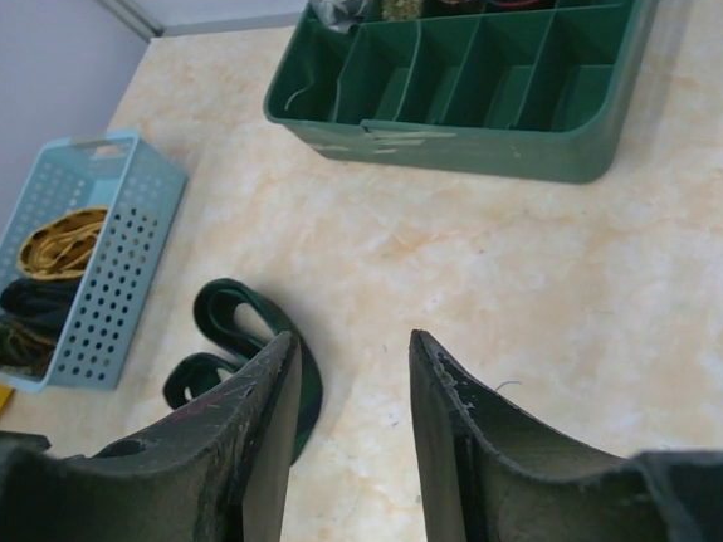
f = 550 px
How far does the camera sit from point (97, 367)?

Close to 22.5 in.

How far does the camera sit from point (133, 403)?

Close to 22.6 in.

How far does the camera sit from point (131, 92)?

Close to 31.9 in.

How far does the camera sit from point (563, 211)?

Close to 16.2 in.

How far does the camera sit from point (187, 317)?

Close to 22.8 in.

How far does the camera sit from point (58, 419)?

Close to 24.7 in.

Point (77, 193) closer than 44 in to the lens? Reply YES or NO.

YES.

